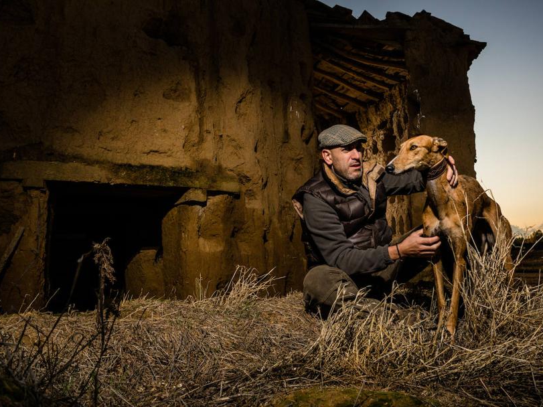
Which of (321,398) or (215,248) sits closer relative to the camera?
(321,398)

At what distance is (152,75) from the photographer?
3.71 m

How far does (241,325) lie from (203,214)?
1245 millimetres

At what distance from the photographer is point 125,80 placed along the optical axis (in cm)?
360

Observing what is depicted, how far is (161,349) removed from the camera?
7.96 ft

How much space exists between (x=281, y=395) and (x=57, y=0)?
11.3 feet

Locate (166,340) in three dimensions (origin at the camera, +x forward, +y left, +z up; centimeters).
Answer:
(254, 64, -84)

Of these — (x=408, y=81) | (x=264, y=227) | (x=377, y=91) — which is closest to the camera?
(x=264, y=227)

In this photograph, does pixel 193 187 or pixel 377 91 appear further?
pixel 377 91

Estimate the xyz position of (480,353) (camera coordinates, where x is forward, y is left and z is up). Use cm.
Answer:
(202, -105, -75)

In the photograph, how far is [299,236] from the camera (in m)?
4.47

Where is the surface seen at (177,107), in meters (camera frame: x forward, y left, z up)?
(3.80, 0.86, 0.88)

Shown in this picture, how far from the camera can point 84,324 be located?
9.45 ft

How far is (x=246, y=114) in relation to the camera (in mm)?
4222

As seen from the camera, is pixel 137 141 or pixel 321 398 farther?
pixel 137 141

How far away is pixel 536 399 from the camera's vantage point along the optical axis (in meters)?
1.68

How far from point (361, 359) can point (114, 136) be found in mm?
2667

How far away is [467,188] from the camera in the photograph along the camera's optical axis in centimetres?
273

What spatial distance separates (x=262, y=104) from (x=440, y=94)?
8.88 feet

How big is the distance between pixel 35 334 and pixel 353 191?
2.44 meters

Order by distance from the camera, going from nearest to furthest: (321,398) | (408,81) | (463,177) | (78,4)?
1. (321,398)
2. (463,177)
3. (78,4)
4. (408,81)

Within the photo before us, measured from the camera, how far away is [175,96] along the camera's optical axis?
150 inches

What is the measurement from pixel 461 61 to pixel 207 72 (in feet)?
12.3
